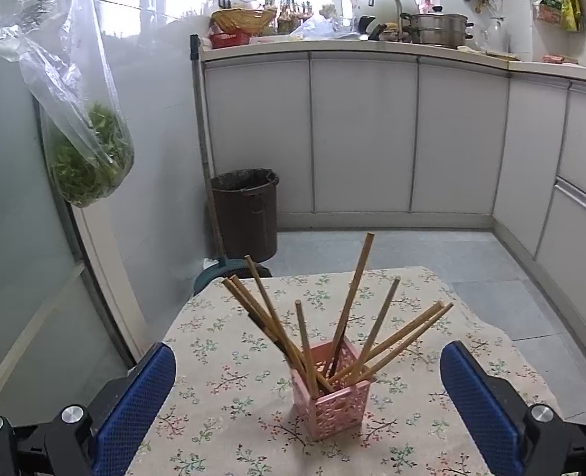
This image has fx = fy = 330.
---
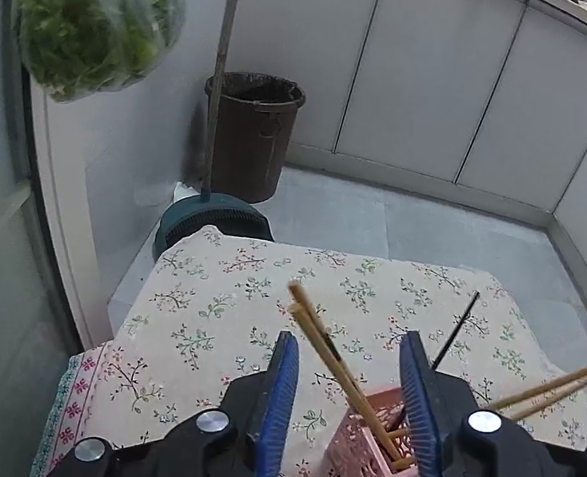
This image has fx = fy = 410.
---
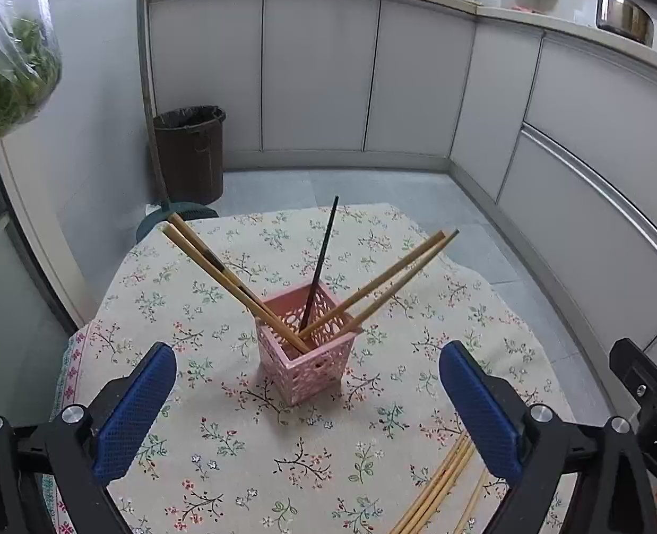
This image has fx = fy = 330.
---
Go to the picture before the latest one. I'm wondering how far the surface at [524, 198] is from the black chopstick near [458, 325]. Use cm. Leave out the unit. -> 102
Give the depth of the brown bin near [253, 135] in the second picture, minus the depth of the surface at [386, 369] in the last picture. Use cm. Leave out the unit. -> 60
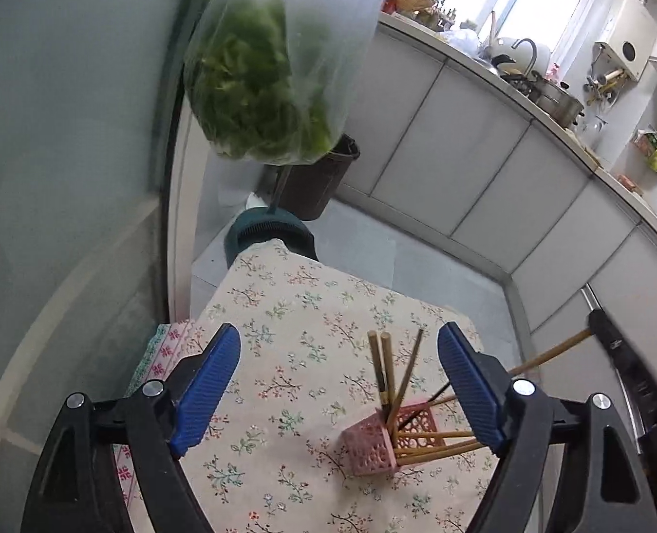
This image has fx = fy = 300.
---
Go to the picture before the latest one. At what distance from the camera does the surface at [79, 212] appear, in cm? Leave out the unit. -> 54
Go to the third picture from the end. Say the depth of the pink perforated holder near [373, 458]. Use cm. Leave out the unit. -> 27
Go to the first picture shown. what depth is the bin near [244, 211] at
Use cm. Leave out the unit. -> 108
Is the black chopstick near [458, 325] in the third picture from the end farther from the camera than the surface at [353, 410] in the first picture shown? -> Yes
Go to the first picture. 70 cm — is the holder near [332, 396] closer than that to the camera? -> Yes
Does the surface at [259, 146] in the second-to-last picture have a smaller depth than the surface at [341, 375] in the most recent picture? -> No
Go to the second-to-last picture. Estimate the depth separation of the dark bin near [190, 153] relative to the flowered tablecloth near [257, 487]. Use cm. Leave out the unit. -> 63
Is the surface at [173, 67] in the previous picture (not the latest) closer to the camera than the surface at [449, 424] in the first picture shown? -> No
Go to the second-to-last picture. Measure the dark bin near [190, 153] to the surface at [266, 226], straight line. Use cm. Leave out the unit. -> 55
